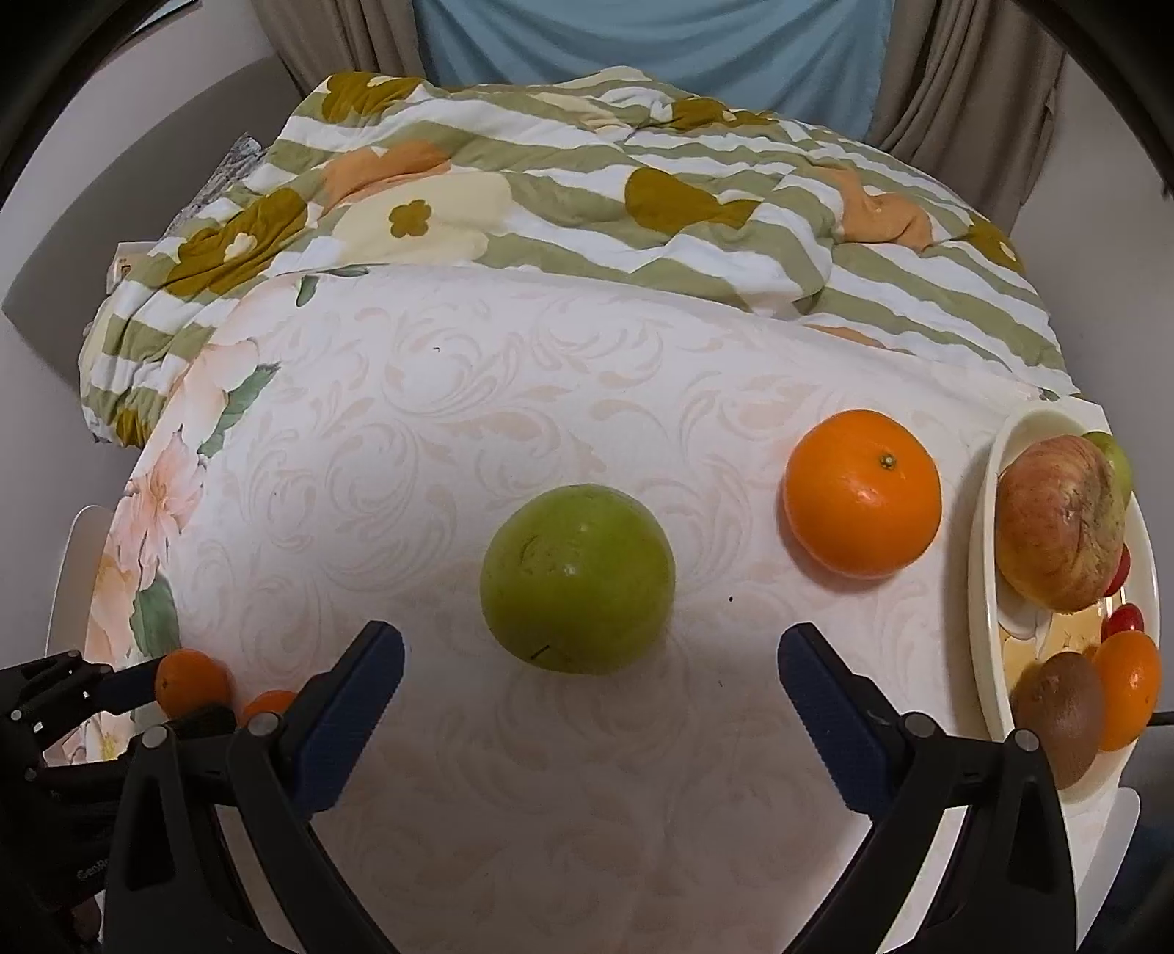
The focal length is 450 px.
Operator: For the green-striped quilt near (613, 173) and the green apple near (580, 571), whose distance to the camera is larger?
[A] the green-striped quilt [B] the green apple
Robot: A
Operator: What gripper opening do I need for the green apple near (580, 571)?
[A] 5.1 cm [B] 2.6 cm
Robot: A
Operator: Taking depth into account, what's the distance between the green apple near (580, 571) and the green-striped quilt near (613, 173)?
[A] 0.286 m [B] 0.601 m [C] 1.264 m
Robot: B
